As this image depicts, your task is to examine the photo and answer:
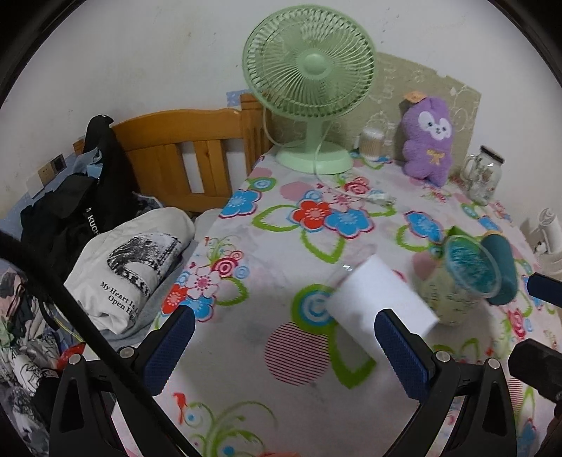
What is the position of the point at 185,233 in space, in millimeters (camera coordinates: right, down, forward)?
(-239, -29, 494)

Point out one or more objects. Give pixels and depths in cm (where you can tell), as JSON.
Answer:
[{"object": "purple plush toy", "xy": [427, 141], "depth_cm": 36.1}, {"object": "upright clear cup", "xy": [464, 281]}, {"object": "white cup", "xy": [381, 302], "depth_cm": 14.2}, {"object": "teal cup", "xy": [501, 271]}, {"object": "cotton swab jar", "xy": [371, 142], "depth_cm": 44.8}, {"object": "glass jar", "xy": [483, 174]}]

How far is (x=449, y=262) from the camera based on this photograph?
15.2 cm

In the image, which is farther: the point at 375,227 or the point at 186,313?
the point at 375,227

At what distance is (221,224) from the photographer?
298 mm

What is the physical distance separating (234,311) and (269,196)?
20.6cm

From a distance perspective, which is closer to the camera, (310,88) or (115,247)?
(310,88)

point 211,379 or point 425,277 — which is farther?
point 425,277

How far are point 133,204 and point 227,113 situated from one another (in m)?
0.493

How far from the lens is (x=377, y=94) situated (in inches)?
15.48

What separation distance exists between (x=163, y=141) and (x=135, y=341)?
573 mm

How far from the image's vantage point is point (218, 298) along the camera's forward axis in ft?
0.702

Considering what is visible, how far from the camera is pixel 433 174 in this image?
15.56 inches

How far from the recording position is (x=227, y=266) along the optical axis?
0.794 ft

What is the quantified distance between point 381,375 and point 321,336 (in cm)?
7.0

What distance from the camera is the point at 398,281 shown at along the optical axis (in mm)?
153

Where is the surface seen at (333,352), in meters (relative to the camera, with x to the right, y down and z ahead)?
(0.045, 0.096, 0.173)

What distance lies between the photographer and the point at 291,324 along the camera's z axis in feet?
0.637
